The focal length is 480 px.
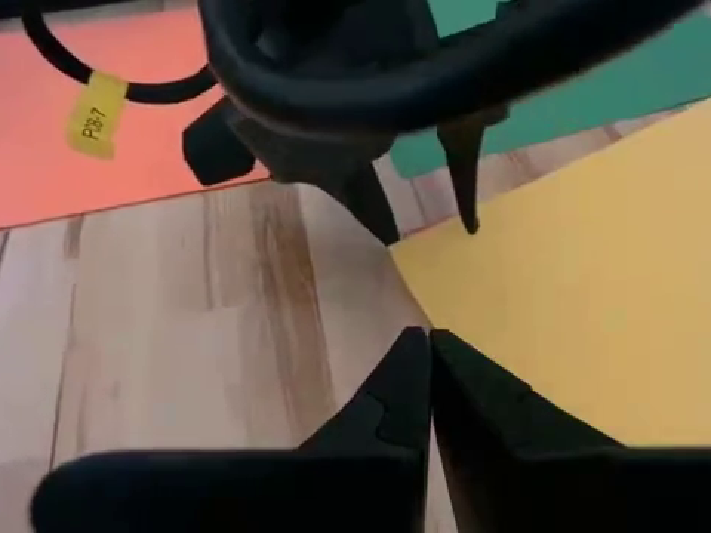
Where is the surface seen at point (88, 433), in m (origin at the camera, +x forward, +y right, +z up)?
(0.245, -0.132, -0.083)

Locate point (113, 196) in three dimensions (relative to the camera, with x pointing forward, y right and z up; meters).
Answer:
(0.322, -0.157, 0.046)

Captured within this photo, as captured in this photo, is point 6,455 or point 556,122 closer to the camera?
point 6,455

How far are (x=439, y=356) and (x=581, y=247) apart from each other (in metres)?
0.217

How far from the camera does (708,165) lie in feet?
0.968

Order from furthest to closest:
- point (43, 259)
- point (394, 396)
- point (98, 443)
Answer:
point (43, 259) → point (98, 443) → point (394, 396)

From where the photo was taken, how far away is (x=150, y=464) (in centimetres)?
3.4

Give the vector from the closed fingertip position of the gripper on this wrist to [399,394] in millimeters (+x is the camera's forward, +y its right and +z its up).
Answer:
(-38, -11, 0)

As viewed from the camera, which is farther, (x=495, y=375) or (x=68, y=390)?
(x=68, y=390)

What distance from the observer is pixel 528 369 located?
23.1 cm

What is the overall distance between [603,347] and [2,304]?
0.337 metres

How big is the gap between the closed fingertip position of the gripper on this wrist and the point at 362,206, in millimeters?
149

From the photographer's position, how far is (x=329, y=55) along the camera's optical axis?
0.132 m

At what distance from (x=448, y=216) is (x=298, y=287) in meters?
0.100

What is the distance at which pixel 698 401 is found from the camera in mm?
214

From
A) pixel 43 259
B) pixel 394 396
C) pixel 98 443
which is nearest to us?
pixel 394 396

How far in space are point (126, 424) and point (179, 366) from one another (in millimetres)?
36

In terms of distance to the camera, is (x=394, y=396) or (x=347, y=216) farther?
(x=347, y=216)

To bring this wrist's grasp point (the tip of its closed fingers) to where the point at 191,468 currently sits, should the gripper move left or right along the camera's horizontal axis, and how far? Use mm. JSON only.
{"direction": "left", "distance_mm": 29}

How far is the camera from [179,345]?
267 mm

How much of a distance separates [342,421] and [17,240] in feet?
1.091

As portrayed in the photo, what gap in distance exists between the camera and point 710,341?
0.750ft

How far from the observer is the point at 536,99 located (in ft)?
1.134

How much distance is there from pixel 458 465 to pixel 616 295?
213 mm

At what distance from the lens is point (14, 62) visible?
41.5 centimetres

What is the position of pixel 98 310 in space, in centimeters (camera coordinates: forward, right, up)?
(28.4, -14.7, -2.5)

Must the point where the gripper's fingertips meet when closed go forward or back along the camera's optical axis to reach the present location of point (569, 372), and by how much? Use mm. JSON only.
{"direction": "forward", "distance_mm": 120}
